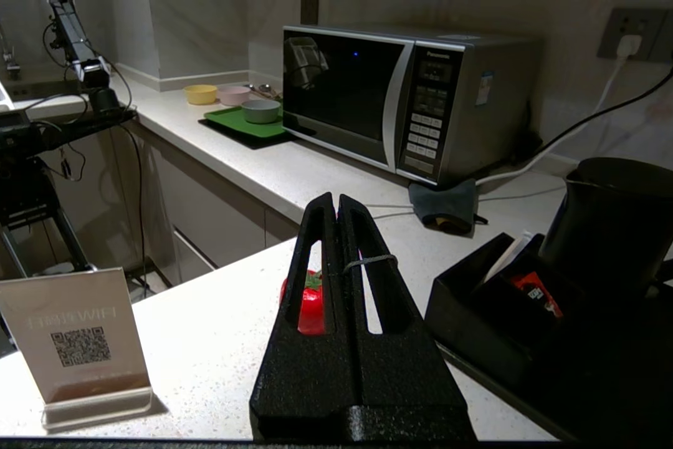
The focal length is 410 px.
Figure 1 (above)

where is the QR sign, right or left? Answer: Left.
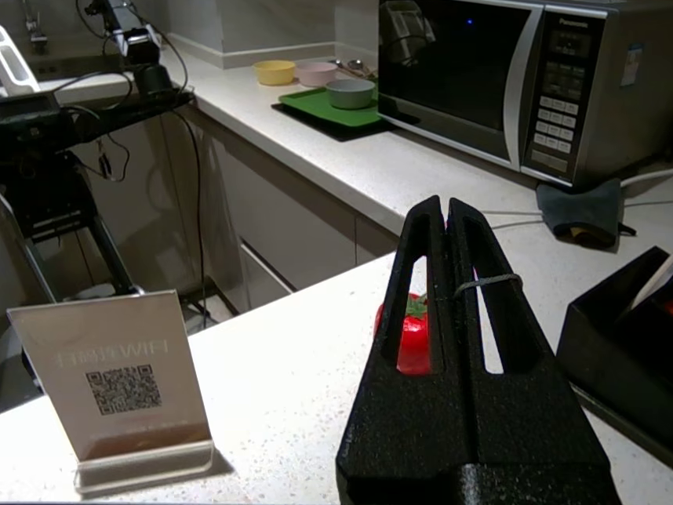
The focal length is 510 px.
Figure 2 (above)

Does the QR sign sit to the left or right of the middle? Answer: Left.
